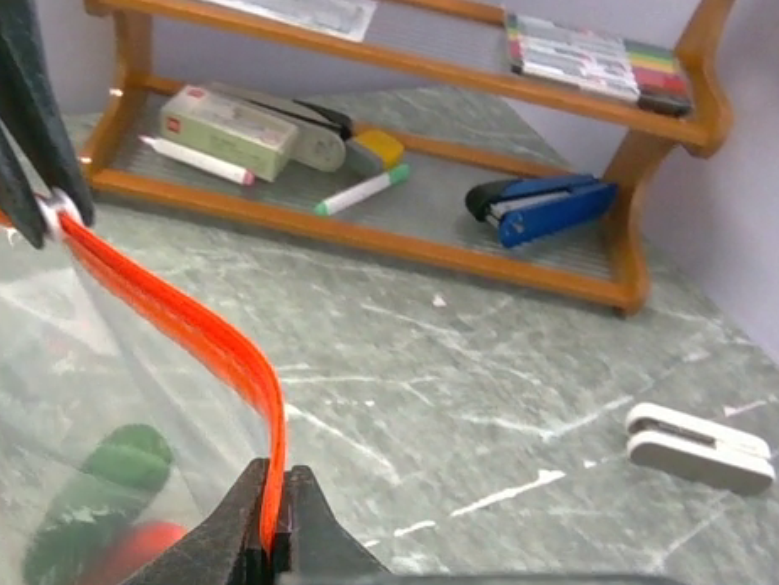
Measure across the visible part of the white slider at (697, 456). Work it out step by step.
Actual size ≈ 4.6 cm
Edges: (691, 480), (708, 420)
Size in the image = sqrt((708 - 691)^2 + (480 - 420)^2) = 62 px
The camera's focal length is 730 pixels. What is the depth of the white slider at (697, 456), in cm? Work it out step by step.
Distance from the camera = focal length * actual size / size in the image = 730 * 4.6 / 62 = 54.2 cm
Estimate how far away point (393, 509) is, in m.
0.476
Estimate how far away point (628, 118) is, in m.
0.546
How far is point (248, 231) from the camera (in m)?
0.631
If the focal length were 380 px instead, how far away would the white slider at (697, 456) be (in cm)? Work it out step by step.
Distance from the camera = focal length * actual size / size in the image = 380 * 4.6 / 62 = 28.2 cm
